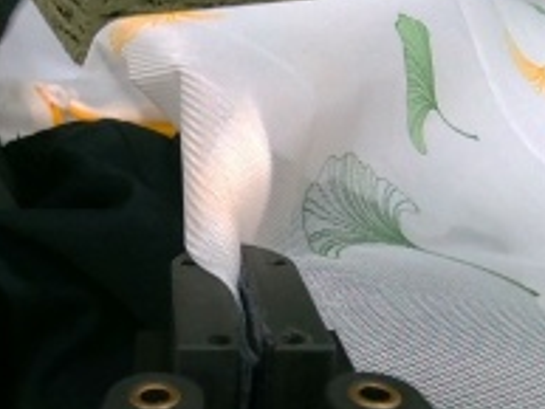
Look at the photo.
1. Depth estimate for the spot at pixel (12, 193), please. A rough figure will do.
about 6 in
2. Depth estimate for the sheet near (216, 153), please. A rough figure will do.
about 6 in
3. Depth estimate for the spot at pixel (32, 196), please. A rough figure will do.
about 7 in
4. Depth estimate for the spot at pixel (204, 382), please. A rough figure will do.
about 3 in
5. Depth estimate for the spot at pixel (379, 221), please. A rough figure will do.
about 11 in
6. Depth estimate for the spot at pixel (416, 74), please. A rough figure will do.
about 12 in
